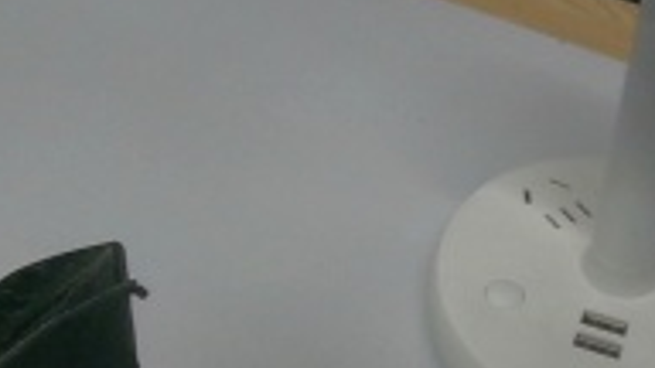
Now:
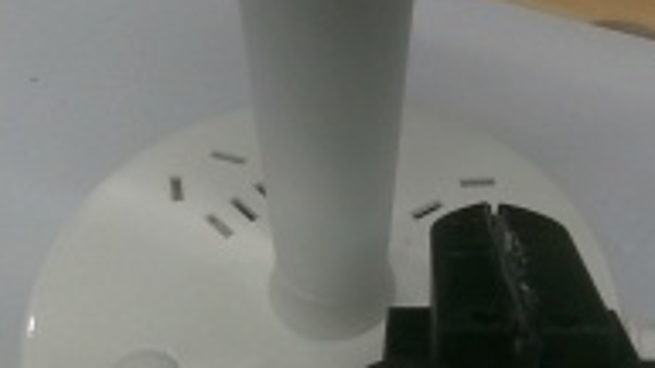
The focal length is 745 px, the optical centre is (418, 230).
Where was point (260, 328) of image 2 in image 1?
[574, 282]
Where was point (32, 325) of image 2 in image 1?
[443, 251]
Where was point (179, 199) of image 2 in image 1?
[528, 202]
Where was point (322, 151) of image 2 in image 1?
[647, 173]
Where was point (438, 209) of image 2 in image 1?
out of view
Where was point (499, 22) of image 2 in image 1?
out of view
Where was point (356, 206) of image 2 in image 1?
out of view
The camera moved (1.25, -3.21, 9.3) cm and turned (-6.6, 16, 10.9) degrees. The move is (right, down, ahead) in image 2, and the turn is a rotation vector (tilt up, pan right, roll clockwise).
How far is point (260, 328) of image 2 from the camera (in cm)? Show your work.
Same point in image 1: (574, 282)
Lens distortion: small
Without the rotation = (574, 282) rotated by (6.6, -16, -10.9) degrees = (363, 186)
Disparity in y = 186 - 328 = -142 px
Pixels from centre = 186 - 230 = -44 px
Depth = (focal length * move down - pixels from centre * move ahead) / disparity = (745 * (-3.21) - (-44) * 9.3) / (-142) = (-2391.45 - (-409.2)) / (-142) = -1982.25 / (-142) = 14.0 cm
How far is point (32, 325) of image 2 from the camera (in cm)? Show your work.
Same point in image 1: (443, 251)
Lens distortion: small
Without the rotation = (443, 251) rotated by (6.6, -16, -10.9) degrees = (227, 179)
Disparity in x = 227 - 32 = 195 px
Pixels from centre = 227 - 418 = -191 px
Depth = (focal length * move right - pixels from centre * move ahead) / disparity = (745 * 1.25 - (-191) * 9.3) / 195 = (931.25 - (-1776.3)) / 195 = 2707.55 / 195 = 13.9 cm
